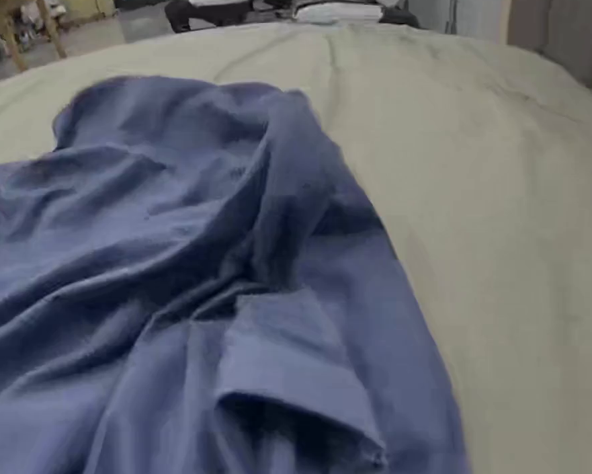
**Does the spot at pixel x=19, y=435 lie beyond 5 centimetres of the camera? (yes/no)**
Yes

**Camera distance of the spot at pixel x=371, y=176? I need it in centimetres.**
23.3 centimetres from the camera.

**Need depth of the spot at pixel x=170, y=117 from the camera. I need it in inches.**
It's 8.9 inches away.

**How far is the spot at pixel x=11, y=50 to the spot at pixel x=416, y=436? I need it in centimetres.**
Roughly 196.2 centimetres in a straight line.

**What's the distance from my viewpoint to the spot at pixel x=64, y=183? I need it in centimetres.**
Roughly 19.0 centimetres.

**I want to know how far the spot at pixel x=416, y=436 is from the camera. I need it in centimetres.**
Around 10.0 centimetres.

